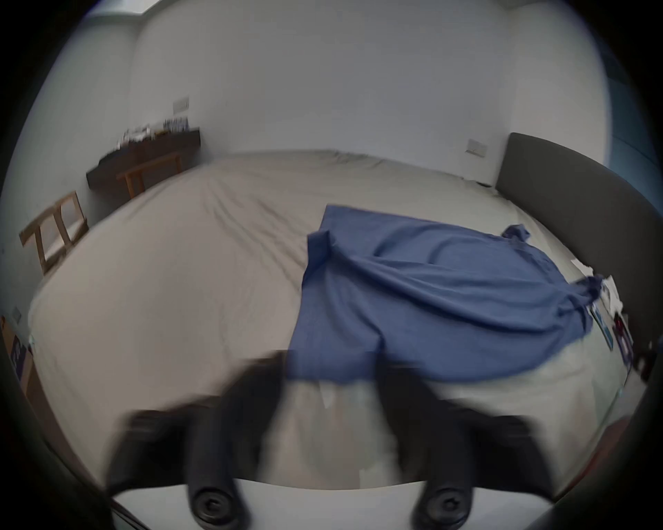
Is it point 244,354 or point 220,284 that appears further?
point 220,284

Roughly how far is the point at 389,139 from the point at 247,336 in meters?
1.277

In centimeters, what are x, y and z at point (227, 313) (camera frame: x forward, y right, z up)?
(13.0, -7.7, -3.6)

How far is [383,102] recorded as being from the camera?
85.0 centimetres

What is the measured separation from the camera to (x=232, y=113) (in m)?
0.912

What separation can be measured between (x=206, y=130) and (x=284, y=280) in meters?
1.518

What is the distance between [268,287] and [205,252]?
82mm

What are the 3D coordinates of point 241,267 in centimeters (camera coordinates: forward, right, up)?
(16.3, -8.0, -0.2)

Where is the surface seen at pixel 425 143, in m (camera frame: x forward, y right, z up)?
(0.987, 0.588, 0.767)

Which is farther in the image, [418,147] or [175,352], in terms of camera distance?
[418,147]

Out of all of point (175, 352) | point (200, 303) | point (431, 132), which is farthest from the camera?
point (431, 132)

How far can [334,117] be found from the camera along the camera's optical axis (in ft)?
3.119

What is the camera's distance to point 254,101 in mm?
869

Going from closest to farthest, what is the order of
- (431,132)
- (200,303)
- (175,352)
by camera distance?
(175,352), (200,303), (431,132)

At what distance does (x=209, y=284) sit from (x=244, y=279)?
3.2 centimetres

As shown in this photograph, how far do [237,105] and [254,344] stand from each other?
56.09 inches

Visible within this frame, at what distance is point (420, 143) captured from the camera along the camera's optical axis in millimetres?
991

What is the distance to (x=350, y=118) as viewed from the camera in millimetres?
945

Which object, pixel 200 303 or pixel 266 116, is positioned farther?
pixel 266 116

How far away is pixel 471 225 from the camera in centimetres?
33.9

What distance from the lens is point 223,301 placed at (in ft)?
0.448

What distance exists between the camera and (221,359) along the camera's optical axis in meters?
0.106
